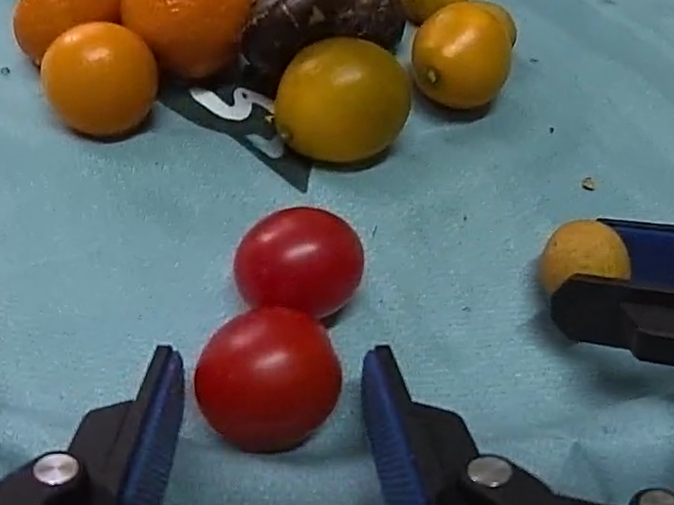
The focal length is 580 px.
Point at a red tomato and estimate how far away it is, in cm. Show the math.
Position in the image: (267, 378)
Edges: (216, 430), (321, 325)
Apparent span = sqrt((321 - 216)^2 + (430 - 325)^2) = 148 px
Real span: about 3.1 cm
Depth = focal length * real span / apparent span = 580 * 3.1 / 148 = 12.1 cm
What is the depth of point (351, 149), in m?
0.167
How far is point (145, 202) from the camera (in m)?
0.164
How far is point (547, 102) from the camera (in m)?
0.208
